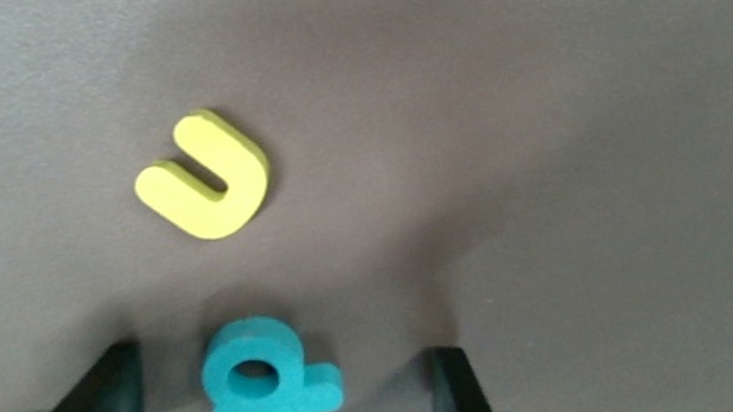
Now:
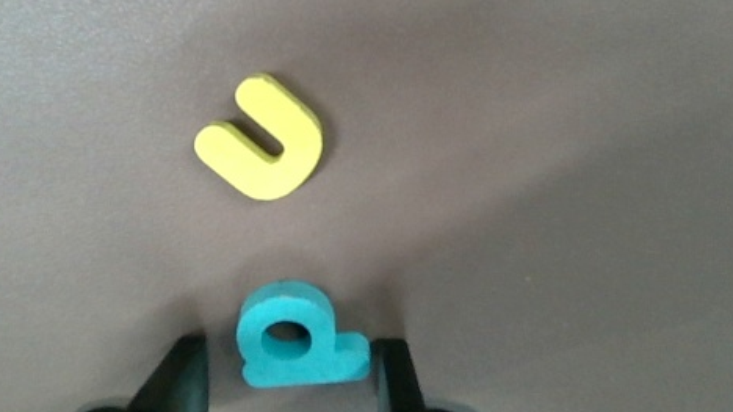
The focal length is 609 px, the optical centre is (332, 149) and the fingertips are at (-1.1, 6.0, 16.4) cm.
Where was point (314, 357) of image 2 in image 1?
[283, 394]
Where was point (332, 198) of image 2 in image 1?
[285, 228]
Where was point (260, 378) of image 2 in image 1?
out of view
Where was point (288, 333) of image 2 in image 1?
[255, 370]
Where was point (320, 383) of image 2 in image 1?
out of view
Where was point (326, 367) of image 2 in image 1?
[297, 402]
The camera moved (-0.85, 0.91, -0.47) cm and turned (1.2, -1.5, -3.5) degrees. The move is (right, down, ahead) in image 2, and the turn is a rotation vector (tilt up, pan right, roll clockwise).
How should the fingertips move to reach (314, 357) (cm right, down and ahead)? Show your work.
In image 1: (283, 394)
Lens distortion: small
Corrected for the turn = (283, 394) rotated by (-1.2, 1.5, 3.5) degrees = (283, 405)
Shift in y = 405 - 357 = 48 px
Pixels from centre = 405 - 149 = 256 px
Depth = (focal length × move down - pixels from centre × move ahead) / shift = (609 × 0.91 - 256 × (-0.47)) / 48 = (554.19 - (-120.32)) / 48 = 674.51 / 48 = 14.1 cm
Right of the camera = (x - centre x) × depth / focal length = (314 - 332) × 14.1 / 609 = -0.4 cm
Down from the camera = (y - centre y) × depth / focal length = (357 - 149) × 14.1 / 609 = 4.8 cm
From the fingertips = (right, down, depth) - fingertips = (-0.4, 4.8, 14.1) - (-1.1, 6.0, 16.4) = (0.7, -1.2, -2.3) cm
If I closed now, would that point be between the fingertips? maybe
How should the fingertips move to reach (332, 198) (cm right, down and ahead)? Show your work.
In image 1: (285, 228)
Lens distortion: small
Corrected for the turn = (285, 228) rotated by (-1.2, 1.5, 3.5) degrees = (296, 238)
Shift in y = 238 - 198 = 40 px
Pixels from centre = 238 - 149 = 89 px
Depth = (focal length × move down - pixels from centre × move ahead) / shift = (609 × 0.91 - 89 × (-0.47)) / 40 = (554.19 - (-41.83)) / 40 = 596.02 / 40 = 14.9 cm
Right of the camera = (x - centre x) × depth / focal length = (332 - 332) × 14.9 / 609 = 0.0 cm
Down from the camera = (y - centre y) × depth / focal length = (198 - 149) × 14.9 / 609 = 1.2 cm
From the fingertips = (right, down, depth) - fingertips = (0.0, 1.2, 14.9) - (-1.1, 6.0, 16.4) = (1.1, -4.8, -1.5) cm
If I closed now, would that point be between the fingertips? no
